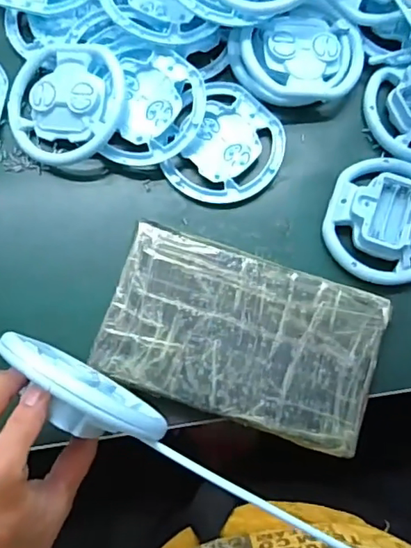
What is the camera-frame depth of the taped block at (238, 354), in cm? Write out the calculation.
Edges: (112, 295), (372, 381)
Physical span across the view ≈ 20.8 cm
Apparent span = √((372 - 112)² + (381 - 295)²) = 274 px
Focal length ≈ 550 px
Depth = focal length · physical span / apparent span = 550 · 20.8 / 274 = 41.8 cm
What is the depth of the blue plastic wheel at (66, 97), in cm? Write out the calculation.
Edges: (64, 43), (64, 165)
Physical span across the view ≈ 10.1 cm
Apparent span = 165 - 43 = 122 px
Depth = focal length · physical span / apparent span = 550 · 10.1 / 122 = 45.5 cm
